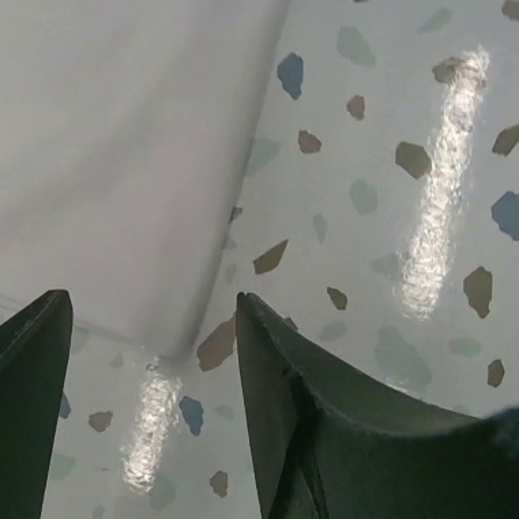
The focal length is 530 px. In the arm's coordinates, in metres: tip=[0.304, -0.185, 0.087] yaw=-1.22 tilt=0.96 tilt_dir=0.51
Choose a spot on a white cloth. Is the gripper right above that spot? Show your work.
White cloth: pixel (38, 113)
Where the gripper would land: (200, 293)
Gap right in the picture ≈ -0.075 m
Gap up in the picture ≈ 0.082 m
Picture right, in the arm's axes = (cos(yaw), sin(yaw)) = (cos(-1.22), sin(-1.22)) = (0.344, -0.939)
Picture up, in the arm's axes = (-sin(yaw), cos(yaw)) = (0.939, 0.344)
Move = gap right * picture right + gap up * picture up = -0.075 * (0.344, -0.939) + 0.082 * (0.939, 0.344) = (0.051, 0.099) m
New position = tip + move = (0.304, -0.185) + (0.051, 0.099) = (0.355, -0.086) m
Distance to move = sqrt(0.051^2 + 0.099^2) = 0.111 m
Lined up (within 0.02 m)? 0.111 >= 0.02, so no
